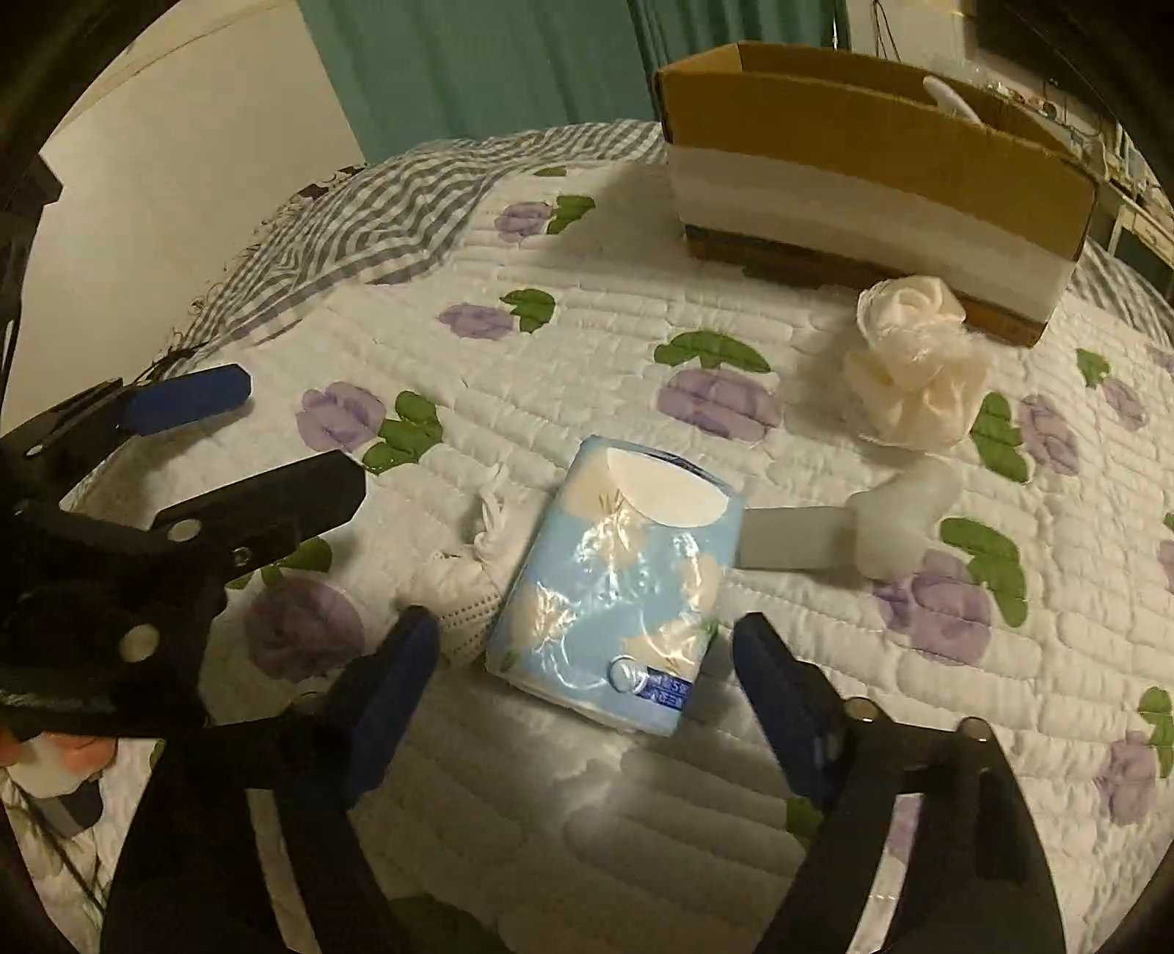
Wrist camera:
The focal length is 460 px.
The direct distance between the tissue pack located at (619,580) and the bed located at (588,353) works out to 0.126 m.
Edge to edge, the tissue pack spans 0.054 m.
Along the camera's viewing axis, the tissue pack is 0.113 m out.
